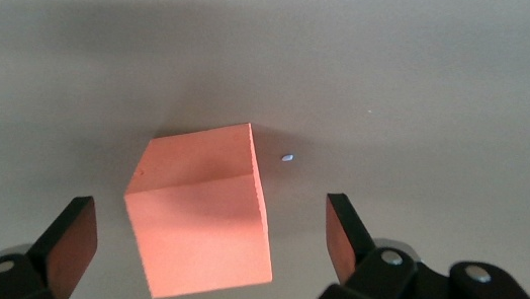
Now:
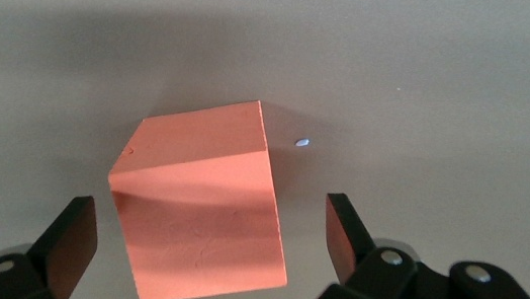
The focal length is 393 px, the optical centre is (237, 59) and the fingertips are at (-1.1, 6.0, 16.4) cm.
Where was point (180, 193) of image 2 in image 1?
[183, 209]
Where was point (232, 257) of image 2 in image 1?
[226, 259]
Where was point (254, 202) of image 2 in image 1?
[244, 215]
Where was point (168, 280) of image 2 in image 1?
[174, 278]
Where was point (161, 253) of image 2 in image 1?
[168, 257]
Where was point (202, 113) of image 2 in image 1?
[201, 134]
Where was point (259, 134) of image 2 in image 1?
[248, 157]
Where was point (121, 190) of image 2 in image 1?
[135, 206]
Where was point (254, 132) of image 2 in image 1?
[244, 155]
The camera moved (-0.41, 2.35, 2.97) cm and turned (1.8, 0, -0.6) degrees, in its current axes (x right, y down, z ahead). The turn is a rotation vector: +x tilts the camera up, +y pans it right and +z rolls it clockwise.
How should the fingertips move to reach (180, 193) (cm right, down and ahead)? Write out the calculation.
In image 1: (183, 209)
Lens distortion: small
With the camera's turn undone = (183, 209) rotated by (-1.8, 0, 0.6) degrees = (181, 223)
Parallax in y = 223 - 193 = 30 px
Pixels from centre = 223 - 59 = 164 px
Depth = (focal length * move down - pixels from centre * move ahead) / parallax = (393 * 2.35 - 164 * 2.97) / 30 = (923.55 - 487.08) / 30 = 436.47 / 30 = 14.5 cm
Right of the camera = (x - centre x) * depth / focal length = (180 - 237) * 14.5 / 393 = -2.1 cm
Down from the camera = (y - centre y) * depth / focal length = (193 - 59) * 14.5 / 393 = 4.9 cm
From the fingertips = (right, down, depth) - fingertips = (-2.1, 4.9, 14.5) - (-1.1, 6.0, 16.4) = (-1.0, -1.1, -1.9) cm
Between the fingers? maybe
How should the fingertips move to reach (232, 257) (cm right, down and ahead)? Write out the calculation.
In image 1: (226, 259)
Lens distortion: small
With the camera's turn undone = (226, 259) rotated by (-1.8, 0, 0.6) degrees = (224, 275)
Parallax in y = 275 - 257 = 18 px
Pixels from centre = 275 - 59 = 216 px
Depth = (focal length * move down - pixels from centre * move ahead) / parallax = (393 * 2.35 - 216 * 2.97) / 18 = (923.55 - 641.52) / 18 = 282.03 / 18 = 15.7 cm
Right of the camera = (x - centre x) * depth / focal length = (232 - 237) * 15.7 / 393 = -0.2 cm
Down from the camera = (y - centre y) * depth / focal length = (257 - 59) * 15.7 / 393 = 7.9 cm
From the fingertips = (right, down, depth) - fingertips = (-0.2, 7.9, 15.7) - (-1.1, 6.0, 16.4) = (0.9, 1.9, -0.7) cm
Between the fingers? no
